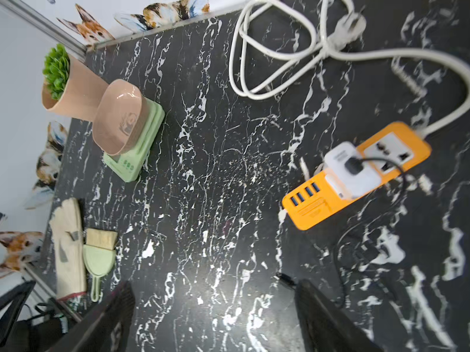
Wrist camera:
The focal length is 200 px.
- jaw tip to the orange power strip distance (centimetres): 21
